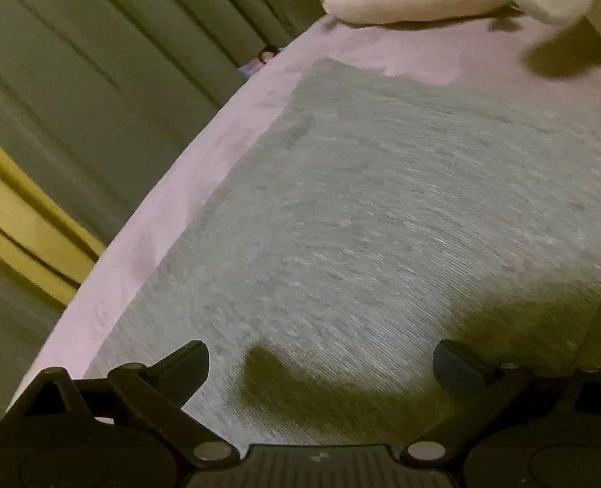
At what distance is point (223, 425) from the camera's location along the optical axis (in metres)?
0.161

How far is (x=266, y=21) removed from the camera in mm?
1037

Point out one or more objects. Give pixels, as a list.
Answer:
- pants [412,202]

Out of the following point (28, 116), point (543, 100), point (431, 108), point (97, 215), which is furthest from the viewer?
point (97, 215)

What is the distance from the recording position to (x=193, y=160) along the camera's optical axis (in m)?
0.360

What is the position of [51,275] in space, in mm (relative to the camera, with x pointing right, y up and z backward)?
(-739, -87, -886)

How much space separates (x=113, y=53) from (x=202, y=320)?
98.8 cm

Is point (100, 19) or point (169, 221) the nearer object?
point (169, 221)

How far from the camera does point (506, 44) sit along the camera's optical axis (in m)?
0.201

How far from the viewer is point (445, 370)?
0.355ft

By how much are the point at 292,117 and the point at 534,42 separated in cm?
19.5

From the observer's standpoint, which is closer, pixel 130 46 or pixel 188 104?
pixel 130 46

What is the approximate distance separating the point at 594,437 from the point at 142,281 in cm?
29.4

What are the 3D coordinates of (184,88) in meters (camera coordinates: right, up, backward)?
(-0.357, 0.472, -0.992)

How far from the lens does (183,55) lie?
3.108 ft

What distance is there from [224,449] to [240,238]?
0.580ft

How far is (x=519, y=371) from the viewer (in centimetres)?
7.8

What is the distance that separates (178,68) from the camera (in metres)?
0.957
